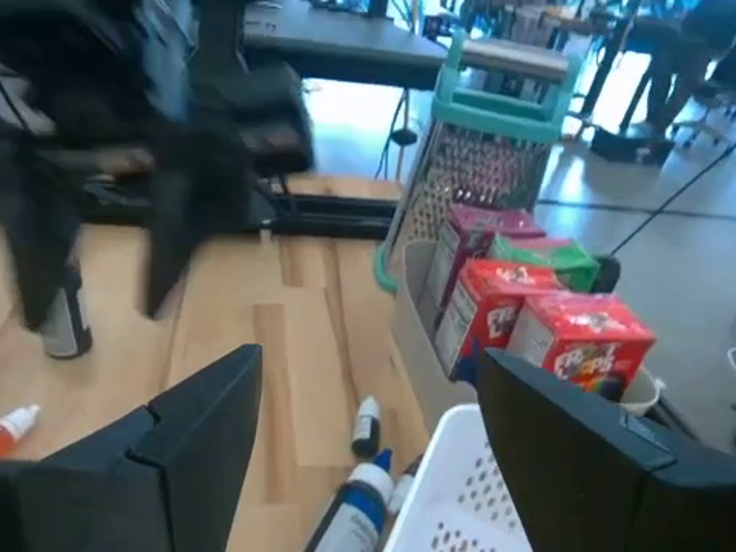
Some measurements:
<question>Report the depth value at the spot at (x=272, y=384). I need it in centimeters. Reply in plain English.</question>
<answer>Looking through the camera, the spot at (x=272, y=384) is about 38.6 cm away.</answer>
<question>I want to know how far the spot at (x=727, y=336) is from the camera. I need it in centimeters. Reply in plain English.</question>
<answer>The z-distance from the camera to the spot at (x=727, y=336) is 215.7 cm.</answer>
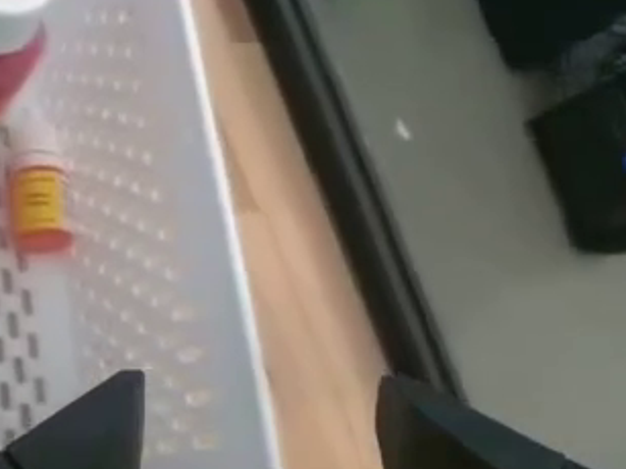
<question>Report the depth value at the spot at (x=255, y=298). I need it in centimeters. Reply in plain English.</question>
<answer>Looking through the camera, the spot at (x=255, y=298) is about 26.9 cm away.</answer>
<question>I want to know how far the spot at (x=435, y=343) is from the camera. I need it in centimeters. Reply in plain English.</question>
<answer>The z-distance from the camera to the spot at (x=435, y=343) is 30.4 cm.</answer>
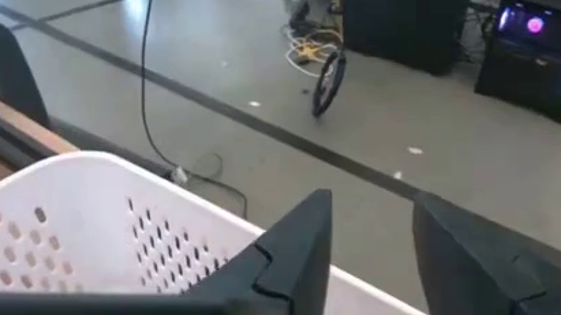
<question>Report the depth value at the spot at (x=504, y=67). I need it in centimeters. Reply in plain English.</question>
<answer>Looking through the camera, the spot at (x=504, y=67) is about 188.7 cm away.</answer>
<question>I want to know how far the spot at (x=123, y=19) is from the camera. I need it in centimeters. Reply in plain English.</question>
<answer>The z-distance from the camera to the spot at (x=123, y=19) is 264.0 cm.</answer>
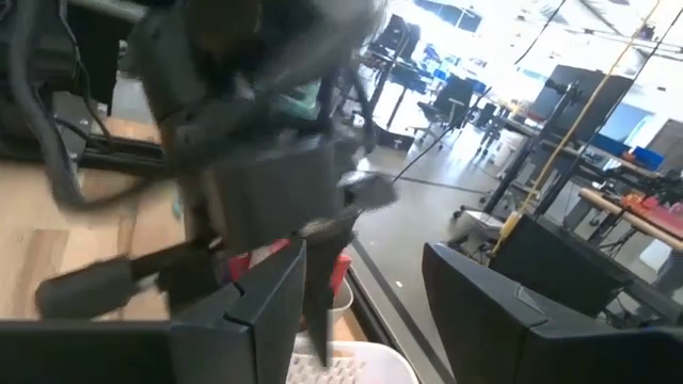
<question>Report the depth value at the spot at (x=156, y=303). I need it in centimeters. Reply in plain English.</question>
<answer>Looking through the camera, the spot at (x=156, y=303) is about 32.7 cm away.</answer>
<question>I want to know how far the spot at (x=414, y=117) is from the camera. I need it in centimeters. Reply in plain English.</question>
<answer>The z-distance from the camera to the spot at (x=414, y=117) is 457.9 cm.</answer>
